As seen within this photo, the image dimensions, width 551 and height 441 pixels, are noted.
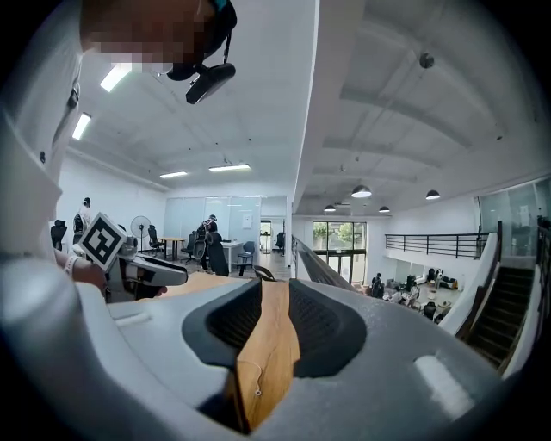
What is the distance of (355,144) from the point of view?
298.7cm

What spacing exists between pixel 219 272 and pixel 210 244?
1.228 ft

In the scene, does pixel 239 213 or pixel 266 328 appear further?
pixel 239 213

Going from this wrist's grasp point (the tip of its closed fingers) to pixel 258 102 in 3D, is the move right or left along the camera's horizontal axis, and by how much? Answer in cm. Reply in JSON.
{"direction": "left", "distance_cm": 34.4}

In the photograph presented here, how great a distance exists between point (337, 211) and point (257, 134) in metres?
4.915

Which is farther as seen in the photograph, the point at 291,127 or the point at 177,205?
the point at 177,205

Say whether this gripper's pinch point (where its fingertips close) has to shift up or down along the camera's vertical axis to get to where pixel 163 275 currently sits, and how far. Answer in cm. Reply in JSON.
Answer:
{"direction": "down", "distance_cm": 4.3}

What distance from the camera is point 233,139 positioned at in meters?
3.296

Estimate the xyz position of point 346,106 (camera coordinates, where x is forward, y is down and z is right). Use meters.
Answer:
(1.970, -2.194, 1.419)

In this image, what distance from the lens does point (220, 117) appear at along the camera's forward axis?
2.524 metres

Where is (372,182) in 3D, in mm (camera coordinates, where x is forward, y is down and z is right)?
(4621, -1391, 4013)

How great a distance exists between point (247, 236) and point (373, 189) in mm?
5826

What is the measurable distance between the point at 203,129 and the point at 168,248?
4.543 meters

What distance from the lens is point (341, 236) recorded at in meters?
5.960

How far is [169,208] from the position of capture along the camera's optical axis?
4.700 meters

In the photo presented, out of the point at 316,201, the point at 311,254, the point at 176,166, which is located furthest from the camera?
the point at 316,201

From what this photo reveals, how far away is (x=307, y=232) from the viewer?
20.194 ft

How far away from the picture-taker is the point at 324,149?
3.317m

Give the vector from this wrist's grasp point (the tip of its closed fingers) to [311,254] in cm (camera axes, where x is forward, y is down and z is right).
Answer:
(107.8, 31.5, 34.2)

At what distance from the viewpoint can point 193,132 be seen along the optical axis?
2.864 meters

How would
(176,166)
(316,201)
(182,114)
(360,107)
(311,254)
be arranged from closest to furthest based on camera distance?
1. (311,254)
2. (360,107)
3. (182,114)
4. (176,166)
5. (316,201)

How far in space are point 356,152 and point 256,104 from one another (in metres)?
2.969

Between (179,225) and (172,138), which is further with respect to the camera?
(179,225)

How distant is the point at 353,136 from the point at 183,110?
416.1 centimetres

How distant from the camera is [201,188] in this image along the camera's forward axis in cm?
467.3

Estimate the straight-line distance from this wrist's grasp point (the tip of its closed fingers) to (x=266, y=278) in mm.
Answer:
1691

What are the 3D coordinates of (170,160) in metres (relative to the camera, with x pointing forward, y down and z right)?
(3.928, -2.082, -4.002)
